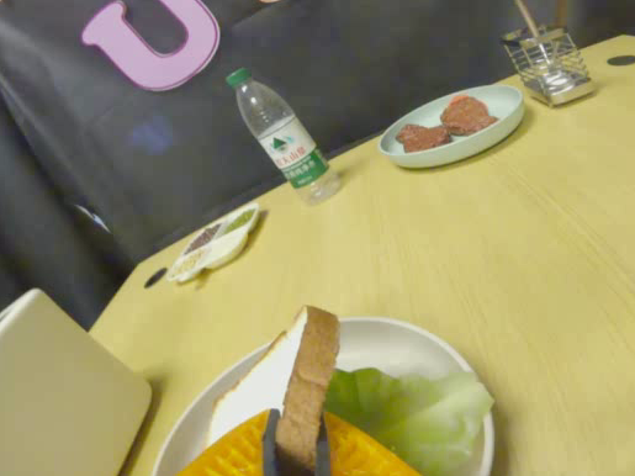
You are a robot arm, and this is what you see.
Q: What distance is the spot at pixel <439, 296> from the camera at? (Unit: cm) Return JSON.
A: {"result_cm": 29.2}
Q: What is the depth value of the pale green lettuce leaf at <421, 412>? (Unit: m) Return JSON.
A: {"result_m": 0.169}
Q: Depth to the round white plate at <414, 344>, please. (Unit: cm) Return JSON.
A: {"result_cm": 23.0}
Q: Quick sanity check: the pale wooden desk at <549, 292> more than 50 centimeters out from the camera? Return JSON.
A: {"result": false}
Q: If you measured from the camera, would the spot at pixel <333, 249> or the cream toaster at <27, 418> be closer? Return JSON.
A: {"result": "cream toaster at <27, 418>"}
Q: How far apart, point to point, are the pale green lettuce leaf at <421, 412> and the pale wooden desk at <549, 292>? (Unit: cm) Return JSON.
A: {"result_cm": 13.4}
